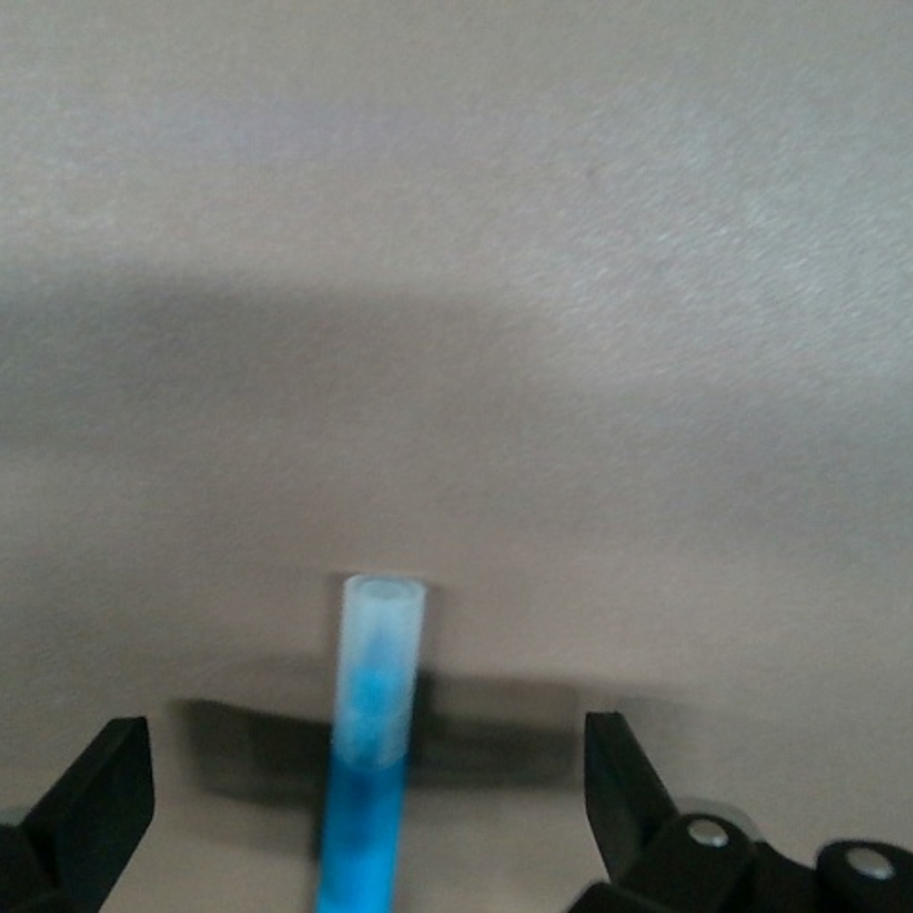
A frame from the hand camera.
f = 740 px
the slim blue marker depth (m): 0.14
